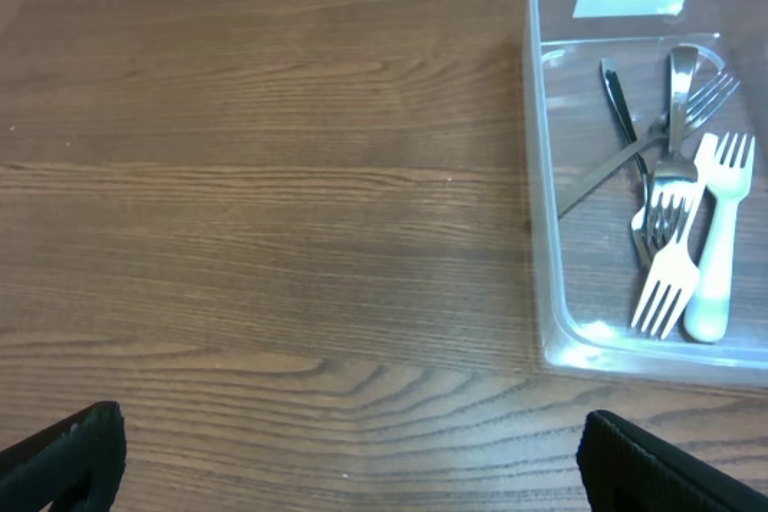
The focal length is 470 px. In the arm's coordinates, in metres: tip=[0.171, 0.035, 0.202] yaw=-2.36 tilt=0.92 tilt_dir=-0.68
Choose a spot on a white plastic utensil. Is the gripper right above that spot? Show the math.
White plastic utensil: pixel (729, 177)
Going straight down, the gripper lands at: (403, 468)
Gap right in the picture ≈ 0.240 m
Gap up in the picture ≈ 0.188 m
Picture right, in the arm's axes = (cos(yaw), sin(yaw)) = (cos(-2.36), sin(-2.36)) = (-0.710, -0.704)
Picture up, in the arm's axes = (-sin(yaw), cos(yaw)) = (0.704, -0.710)
Move = gap right × picture right + gap up × picture up = 0.240 × (-0.710, -0.704) + 0.188 × (0.704, -0.710) = (-0.038, -0.302) m
Target = tip + move = (0.171, 0.035) + (-0.038, -0.302) = (0.133, -0.267) m
Length of the move = √((-0.038)² + (-0.302)²) = 0.304 m
Lined up (within 0.02 m)? 0.304 ≥ 0.02, so no
